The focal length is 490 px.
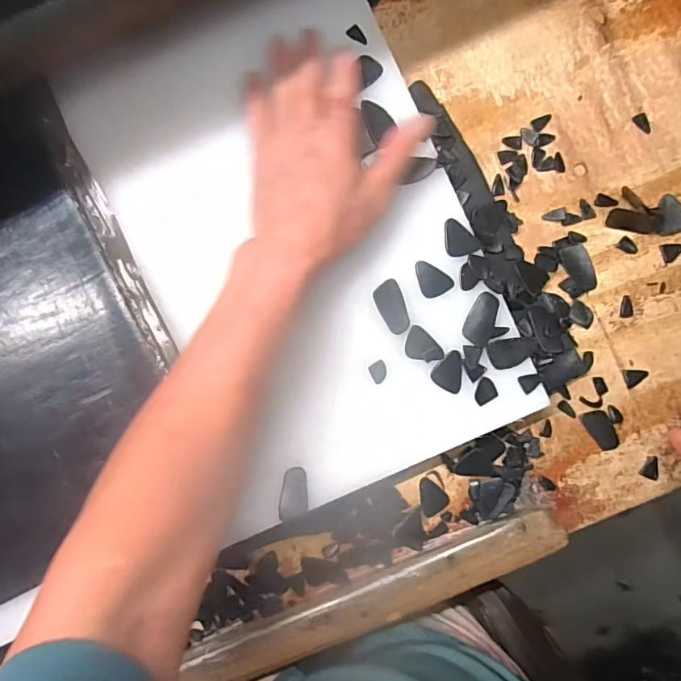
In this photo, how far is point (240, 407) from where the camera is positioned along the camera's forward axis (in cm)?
28.8

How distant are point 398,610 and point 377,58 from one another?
412 mm

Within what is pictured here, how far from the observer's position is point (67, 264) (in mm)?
363

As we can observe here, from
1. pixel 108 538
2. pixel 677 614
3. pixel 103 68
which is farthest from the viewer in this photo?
pixel 677 614

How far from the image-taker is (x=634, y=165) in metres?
0.38

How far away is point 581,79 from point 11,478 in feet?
1.75

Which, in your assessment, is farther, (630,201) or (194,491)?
(630,201)

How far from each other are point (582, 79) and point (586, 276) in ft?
0.52

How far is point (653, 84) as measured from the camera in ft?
1.25

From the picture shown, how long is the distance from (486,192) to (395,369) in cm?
15.8

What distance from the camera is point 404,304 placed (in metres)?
0.36

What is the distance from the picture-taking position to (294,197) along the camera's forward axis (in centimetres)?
31.5

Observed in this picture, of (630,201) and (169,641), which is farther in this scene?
(630,201)

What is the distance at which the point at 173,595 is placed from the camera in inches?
10.09

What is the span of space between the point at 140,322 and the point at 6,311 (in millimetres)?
107

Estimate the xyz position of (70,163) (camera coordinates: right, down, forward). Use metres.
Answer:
(-0.203, -0.133, 0.365)

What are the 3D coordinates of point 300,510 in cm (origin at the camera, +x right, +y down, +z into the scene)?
(-3.0, 12.7, 36.2)

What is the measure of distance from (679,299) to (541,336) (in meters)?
0.11

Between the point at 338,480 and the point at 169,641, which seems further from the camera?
the point at 338,480

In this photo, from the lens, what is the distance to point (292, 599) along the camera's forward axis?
39.0cm

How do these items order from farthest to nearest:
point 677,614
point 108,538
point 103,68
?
point 677,614, point 103,68, point 108,538

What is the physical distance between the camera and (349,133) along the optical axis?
1.063 ft

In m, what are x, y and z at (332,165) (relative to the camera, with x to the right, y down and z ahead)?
(-0.005, -0.113, 0.314)
